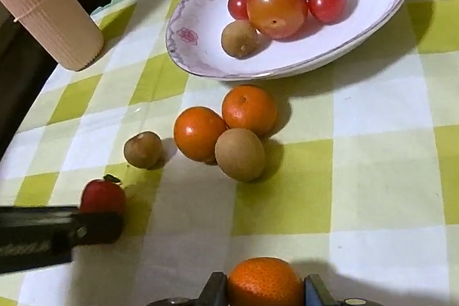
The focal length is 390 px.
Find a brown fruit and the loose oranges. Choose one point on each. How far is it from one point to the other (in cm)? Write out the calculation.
Brown fruit: at (240, 154), depth ≈ 19.9 cm
Loose oranges: at (201, 134), depth ≈ 21.3 cm
Offset in the image plane ≈ 2.6 cm
Depth offset = 21.3 - 19.9 = 1.4 cm
Distance = √(offset in the image plane² + depth offset²) = √(2.6² + 1.4²) = 3.0 cm
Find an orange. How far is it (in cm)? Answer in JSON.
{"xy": [265, 298], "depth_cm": 13.0}
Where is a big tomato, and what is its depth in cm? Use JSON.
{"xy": [277, 7], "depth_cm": 22.5}
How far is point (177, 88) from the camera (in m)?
0.279
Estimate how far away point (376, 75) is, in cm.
21.6
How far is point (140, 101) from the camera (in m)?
0.289
